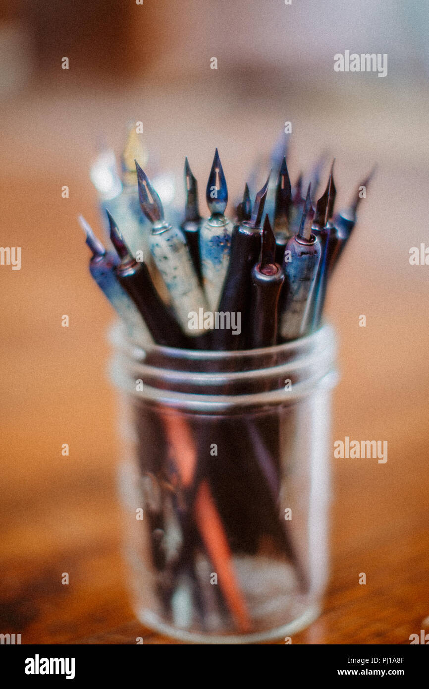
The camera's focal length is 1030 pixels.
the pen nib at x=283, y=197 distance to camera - 0.37m.
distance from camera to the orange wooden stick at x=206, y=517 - 0.38m.
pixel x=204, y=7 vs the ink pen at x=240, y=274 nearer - The ink pen at x=240, y=274.
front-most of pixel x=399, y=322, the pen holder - The pen holder.
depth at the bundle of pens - 0.37m.
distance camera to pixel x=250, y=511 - 0.39m.
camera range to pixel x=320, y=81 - 0.43m.
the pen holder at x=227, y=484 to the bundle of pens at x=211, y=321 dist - 0.06m.
